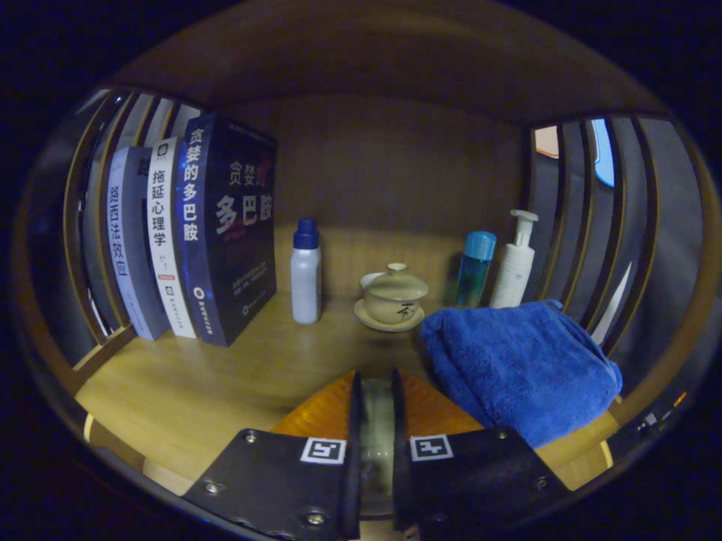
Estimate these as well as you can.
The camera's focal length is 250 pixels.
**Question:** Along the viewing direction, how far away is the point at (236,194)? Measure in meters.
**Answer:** About 0.235 m.

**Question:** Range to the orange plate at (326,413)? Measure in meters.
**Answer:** That's 0.086 m.

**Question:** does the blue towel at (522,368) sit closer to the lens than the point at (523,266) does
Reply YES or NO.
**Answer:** YES

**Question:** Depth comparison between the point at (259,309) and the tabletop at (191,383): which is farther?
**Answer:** It would be the point at (259,309).

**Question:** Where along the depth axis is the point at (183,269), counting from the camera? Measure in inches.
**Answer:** Close to 8.0 in.

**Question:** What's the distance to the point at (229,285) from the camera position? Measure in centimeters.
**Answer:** 24.5 cm from the camera.

